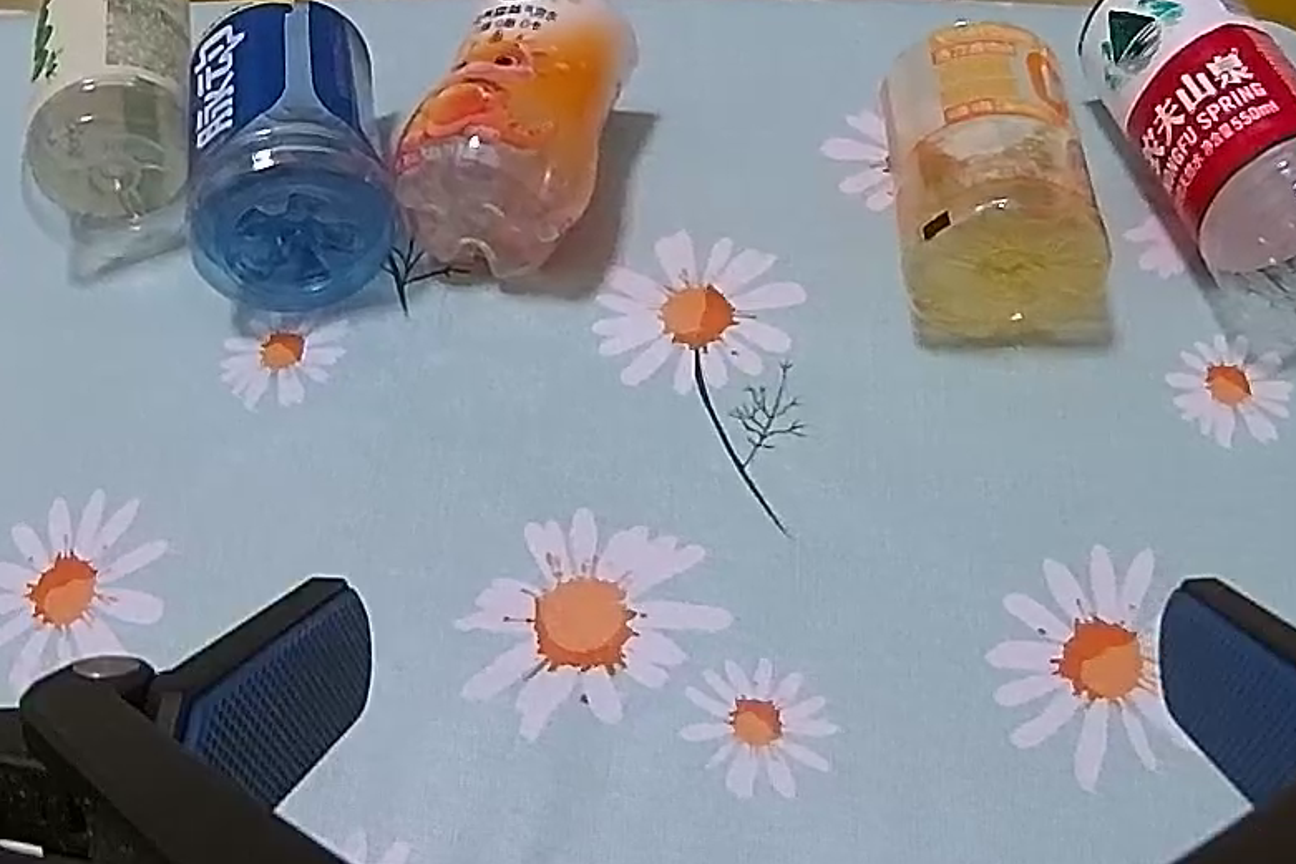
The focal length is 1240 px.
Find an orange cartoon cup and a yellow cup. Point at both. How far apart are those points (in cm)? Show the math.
Orange cartoon cup: at (511, 133), depth ≈ 34.2 cm
Yellow cup: at (993, 183), depth ≈ 32.9 cm
Offset in the image plane ≈ 13.3 cm
Depth offset = 34.2 - 32.9 = 1.3 cm
Straight-line distance = √(offset in the image plane² + depth offset²) = √(13.3² + 1.3²) = 13.4 cm
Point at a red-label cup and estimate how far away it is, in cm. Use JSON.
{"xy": [1243, 143], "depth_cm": 34.3}
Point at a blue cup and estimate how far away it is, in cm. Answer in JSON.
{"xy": [287, 151], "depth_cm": 33.2}
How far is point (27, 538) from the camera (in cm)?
31.9
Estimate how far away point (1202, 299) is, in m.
0.38
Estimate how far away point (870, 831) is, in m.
0.28
